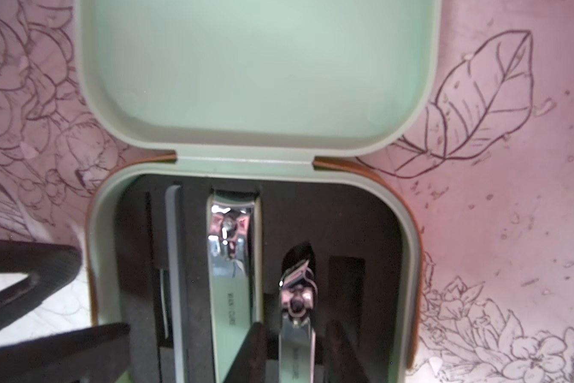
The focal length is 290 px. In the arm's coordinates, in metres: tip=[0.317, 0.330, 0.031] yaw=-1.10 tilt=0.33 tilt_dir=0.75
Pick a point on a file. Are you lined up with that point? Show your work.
File: pixel (175, 279)
Spot straight below the gripper: (298, 328)
Offset right in the image: about -0.044 m
Offset up in the image: about 0.016 m
Image right, in the arm's axes = (cos(yaw), sin(yaw)) = (cos(-1.10), sin(-1.10)) = (0.454, -0.891)
Image up, in the arm's axes = (-sin(yaw), cos(yaw)) = (0.891, 0.454)
Move = offset right * image right + offset up * image up = -0.044 * (0.454, -0.891) + 0.016 * (0.891, 0.454) = (-0.006, 0.046) m
Goal = tip + move = (0.317, 0.330) + (-0.006, 0.046) = (0.311, 0.376) m
Length of the move = sqrt((-0.006)^2 + 0.046^2) = 0.046 m
Lined up (within 0.02 m)? 0.046 >= 0.02, so no
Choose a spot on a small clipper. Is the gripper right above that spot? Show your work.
Small clipper: pixel (295, 364)
Spot straight below the gripper: (298, 328)
Offset right in the image: about -0.001 m
Offset up in the image: about -0.014 m
Image right, in the arm's axes = (cos(yaw), sin(yaw)) = (cos(-1.10), sin(-1.10)) = (0.454, -0.891)
Image up, in the arm's axes = (-sin(yaw), cos(yaw)) = (0.891, 0.454)
Move = offset right * image right + offset up * image up = -0.001 * (0.454, -0.891) + (-0.014) * (0.891, 0.454) = (-0.013, -0.005) m
Goal = tip + move = (0.317, 0.330) + (-0.013, -0.005) = (0.304, 0.325) m
Length of the move = sqrt((-0.013)^2 + (-0.005)^2) = 0.014 m
Lined up (within 0.02 m)? 0.014 < 0.02, so yes
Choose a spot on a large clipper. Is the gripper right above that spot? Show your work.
Large clipper: pixel (233, 279)
Spot straight below the gripper: (298, 328)
Offset right in the image: about -0.023 m
Offset up in the image: about 0.017 m
Image right, in the arm's axes = (cos(yaw), sin(yaw)) = (cos(-1.10), sin(-1.10)) = (0.454, -0.891)
Image up, in the arm's axes = (-sin(yaw), cos(yaw)) = (0.891, 0.454)
Move = offset right * image right + offset up * image up = -0.023 * (0.454, -0.891) + 0.017 * (0.891, 0.454) = (0.005, 0.028) m
Goal = tip + move = (0.317, 0.330) + (0.005, 0.028) = (0.322, 0.358) m
Length of the move = sqrt(0.005^2 + 0.028^2) = 0.028 m
Lined up (within 0.02 m)? 0.028 >= 0.02, so no
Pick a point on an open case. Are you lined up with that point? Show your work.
Open case: pixel (409, 279)
Spot straight below the gripper: (298, 328)
Offset right in the image: about 0.036 m
Offset up in the image: about 0.020 m
Image right, in the arm's axes = (cos(yaw), sin(yaw)) = (cos(-1.10), sin(-1.10)) = (0.454, -0.891)
Image up, in the arm's axes = (-sin(yaw), cos(yaw)) = (0.891, 0.454)
Move = offset right * image right + offset up * image up = 0.036 * (0.454, -0.891) + 0.020 * (0.891, 0.454) = (0.034, -0.023) m
Goal = tip + move = (0.317, 0.330) + (0.034, -0.023) = (0.351, 0.307) m
Length of the move = sqrt(0.034^2 + (-0.023)^2) = 0.041 m
Lined up (within 0.02 m)? 0.041 >= 0.02, so no
